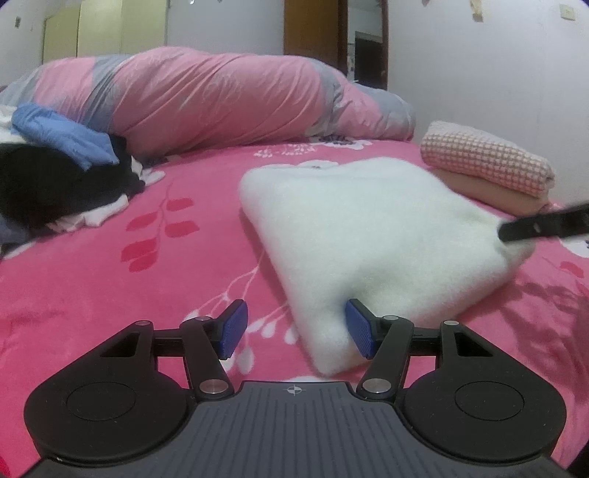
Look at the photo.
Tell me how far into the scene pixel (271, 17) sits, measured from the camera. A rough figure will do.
1855mm.
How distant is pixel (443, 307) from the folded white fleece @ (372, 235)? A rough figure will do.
70mm.
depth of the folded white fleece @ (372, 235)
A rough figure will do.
187mm.
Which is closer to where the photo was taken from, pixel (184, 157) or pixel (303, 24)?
Pixel (184, 157).
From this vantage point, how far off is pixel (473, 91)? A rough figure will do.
1136mm.
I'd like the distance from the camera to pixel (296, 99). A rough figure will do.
665mm.
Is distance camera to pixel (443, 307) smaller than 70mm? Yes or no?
No.
